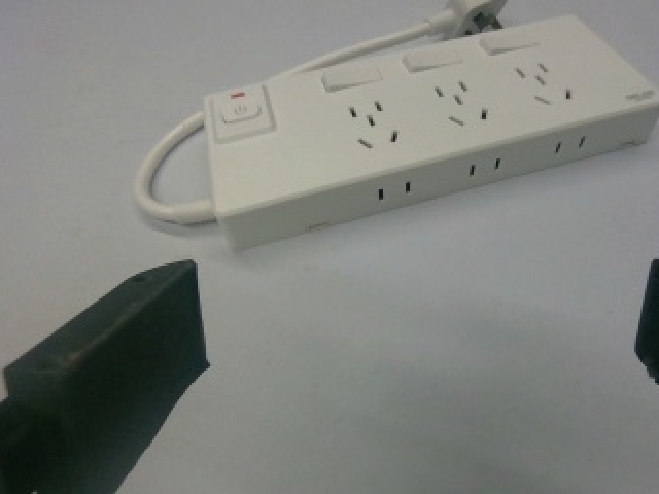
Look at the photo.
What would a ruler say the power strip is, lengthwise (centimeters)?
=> 21.1 cm or so.
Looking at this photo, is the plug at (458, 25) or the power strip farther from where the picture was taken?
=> The plug is further away.
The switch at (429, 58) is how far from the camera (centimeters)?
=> Its depth is about 23.5 cm.
